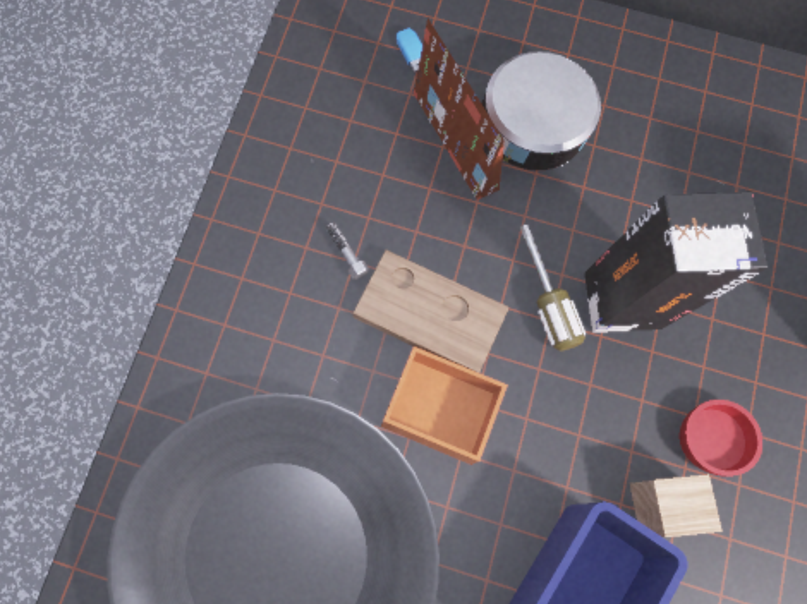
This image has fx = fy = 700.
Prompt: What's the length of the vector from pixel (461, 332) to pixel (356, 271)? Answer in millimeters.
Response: 86mm

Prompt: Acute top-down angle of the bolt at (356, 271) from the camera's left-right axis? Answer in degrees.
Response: 58 deg

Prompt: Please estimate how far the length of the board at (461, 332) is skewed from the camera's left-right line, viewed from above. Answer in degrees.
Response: 25 deg

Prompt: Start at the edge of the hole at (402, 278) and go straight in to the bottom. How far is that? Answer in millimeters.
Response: 5mm

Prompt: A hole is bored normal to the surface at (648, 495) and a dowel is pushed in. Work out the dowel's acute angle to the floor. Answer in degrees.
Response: 1 deg

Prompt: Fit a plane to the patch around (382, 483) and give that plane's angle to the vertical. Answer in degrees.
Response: 65 deg

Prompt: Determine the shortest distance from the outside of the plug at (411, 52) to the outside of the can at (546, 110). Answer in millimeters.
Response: 49mm

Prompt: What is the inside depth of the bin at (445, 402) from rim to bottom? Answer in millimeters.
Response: 25mm

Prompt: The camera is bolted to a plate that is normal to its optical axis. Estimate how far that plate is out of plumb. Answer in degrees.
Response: 71 deg

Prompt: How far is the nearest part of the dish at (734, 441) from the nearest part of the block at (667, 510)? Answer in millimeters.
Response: 11mm

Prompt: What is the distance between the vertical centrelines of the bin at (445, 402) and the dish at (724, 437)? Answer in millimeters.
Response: 189mm

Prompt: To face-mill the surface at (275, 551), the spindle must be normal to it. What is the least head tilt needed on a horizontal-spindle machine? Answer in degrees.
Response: 90 deg

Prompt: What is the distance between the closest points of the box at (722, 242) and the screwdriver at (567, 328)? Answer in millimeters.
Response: 11mm

